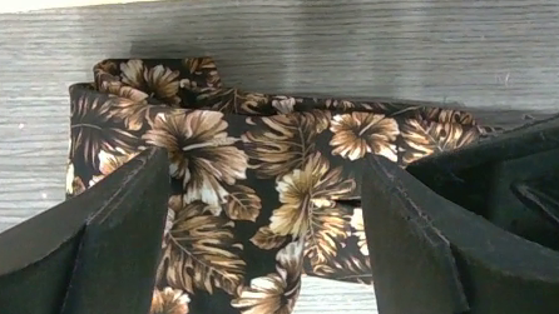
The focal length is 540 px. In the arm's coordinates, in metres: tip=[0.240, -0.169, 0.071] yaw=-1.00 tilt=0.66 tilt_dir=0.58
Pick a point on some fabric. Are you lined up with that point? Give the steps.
Fabric: at (266, 150)
Spot straight below the gripper: (262, 165)
Offset right in the picture ~ 0.001 m
Offset up in the picture ~ 0.005 m
Picture right, in the arm's axes = (cos(yaw), sin(yaw)) = (cos(-1.00), sin(-1.00)) = (0.540, -0.841)
Picture up, in the arm's axes = (-sin(yaw), cos(yaw)) = (0.841, 0.540)
Move = offset right * picture right + offset up * picture up = 0.001 * (0.540, -0.841) + 0.005 * (0.841, 0.540) = (0.005, 0.002) m
Goal = tip + move = (0.240, -0.169) + (0.005, 0.002) = (0.245, -0.167) m
Distance to move = sqrt(0.005**2 + 0.002**2) = 0.005 m
Lined up (within 0.02 m)? 0.005 < 0.02, so yes
